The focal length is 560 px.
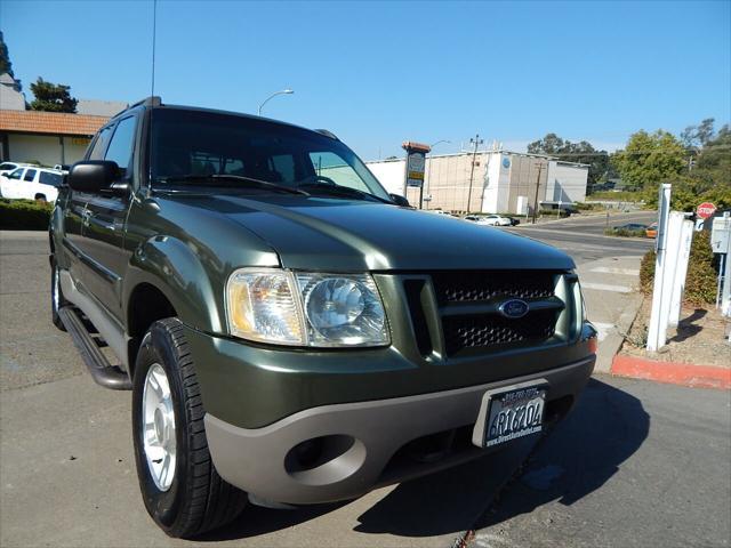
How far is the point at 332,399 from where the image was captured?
1.72 meters

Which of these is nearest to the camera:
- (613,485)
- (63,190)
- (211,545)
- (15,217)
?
(211,545)

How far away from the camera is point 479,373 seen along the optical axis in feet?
6.56

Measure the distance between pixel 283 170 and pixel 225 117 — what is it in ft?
1.65

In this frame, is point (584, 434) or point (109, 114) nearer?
point (584, 434)

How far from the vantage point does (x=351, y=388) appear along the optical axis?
174 cm

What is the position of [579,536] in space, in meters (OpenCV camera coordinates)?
(0.98, 1.19, 2.54)

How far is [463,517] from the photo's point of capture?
261 centimetres

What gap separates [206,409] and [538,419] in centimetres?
131

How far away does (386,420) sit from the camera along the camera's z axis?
1.78 metres

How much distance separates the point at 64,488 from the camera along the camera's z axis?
268 cm

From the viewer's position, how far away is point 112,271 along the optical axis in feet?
10.1

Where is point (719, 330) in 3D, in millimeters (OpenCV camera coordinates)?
(4408, 705, 6949)

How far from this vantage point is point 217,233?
2.02 meters

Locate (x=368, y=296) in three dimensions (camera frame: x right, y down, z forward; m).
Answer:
(0.01, 0.07, 1.86)

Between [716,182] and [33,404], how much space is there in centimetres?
4308

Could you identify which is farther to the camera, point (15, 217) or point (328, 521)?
point (15, 217)

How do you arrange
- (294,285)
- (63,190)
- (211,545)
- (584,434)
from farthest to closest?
(63,190)
(584,434)
(211,545)
(294,285)

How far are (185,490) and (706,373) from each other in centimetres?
492

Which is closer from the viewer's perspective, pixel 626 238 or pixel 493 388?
pixel 493 388

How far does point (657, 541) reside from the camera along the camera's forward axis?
2.53 metres

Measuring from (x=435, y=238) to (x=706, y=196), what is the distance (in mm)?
23473

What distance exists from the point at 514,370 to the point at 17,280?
7.67m
